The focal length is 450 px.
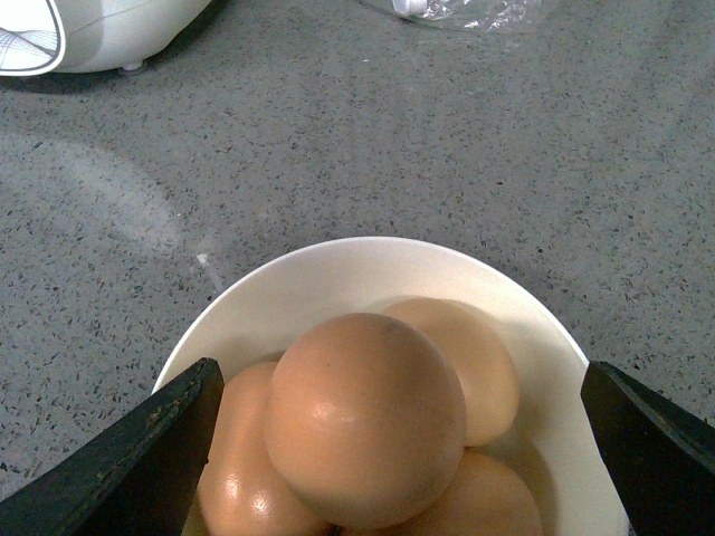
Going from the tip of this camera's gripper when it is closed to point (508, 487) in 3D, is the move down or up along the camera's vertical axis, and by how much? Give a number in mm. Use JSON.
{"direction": "down", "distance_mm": 30}

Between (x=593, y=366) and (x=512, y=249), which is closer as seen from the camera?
(x=593, y=366)

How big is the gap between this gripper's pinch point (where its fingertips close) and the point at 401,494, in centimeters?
2.6

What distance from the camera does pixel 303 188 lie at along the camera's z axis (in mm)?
221

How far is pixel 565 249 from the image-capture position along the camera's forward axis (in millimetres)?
196

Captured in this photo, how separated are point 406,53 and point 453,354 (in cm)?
23.5

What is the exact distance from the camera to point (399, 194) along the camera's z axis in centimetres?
21.7

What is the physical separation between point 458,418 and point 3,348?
183mm

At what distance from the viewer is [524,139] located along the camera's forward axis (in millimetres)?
238

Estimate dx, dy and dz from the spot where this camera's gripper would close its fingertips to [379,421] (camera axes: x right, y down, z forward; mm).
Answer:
(-4, 4, -21)

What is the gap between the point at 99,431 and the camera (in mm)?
156

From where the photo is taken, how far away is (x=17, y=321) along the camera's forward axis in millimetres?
183

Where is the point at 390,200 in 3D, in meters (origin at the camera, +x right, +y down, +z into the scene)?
(0.015, -0.035, 0.215)

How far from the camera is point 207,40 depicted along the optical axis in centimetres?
30.4

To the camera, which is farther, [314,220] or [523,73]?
[523,73]

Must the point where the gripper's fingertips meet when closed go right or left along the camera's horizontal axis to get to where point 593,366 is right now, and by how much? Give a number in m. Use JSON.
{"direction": "right", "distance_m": 0.044}

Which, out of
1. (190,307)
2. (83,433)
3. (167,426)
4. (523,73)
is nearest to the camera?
(167,426)

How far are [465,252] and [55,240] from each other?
0.190m

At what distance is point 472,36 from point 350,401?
296 millimetres

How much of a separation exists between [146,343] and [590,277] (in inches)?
7.25

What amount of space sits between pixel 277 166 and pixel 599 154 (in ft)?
0.549

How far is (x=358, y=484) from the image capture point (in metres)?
0.081

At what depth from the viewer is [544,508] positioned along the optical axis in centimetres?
11.4

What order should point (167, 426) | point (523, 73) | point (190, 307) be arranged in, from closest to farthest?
1. point (167, 426)
2. point (190, 307)
3. point (523, 73)

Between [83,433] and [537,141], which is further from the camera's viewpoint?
[537,141]

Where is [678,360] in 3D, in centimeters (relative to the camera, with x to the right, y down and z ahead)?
(12.0, 3.2, 16.5)

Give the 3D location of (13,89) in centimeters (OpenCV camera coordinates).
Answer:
(-21.7, -11.6, 27.8)
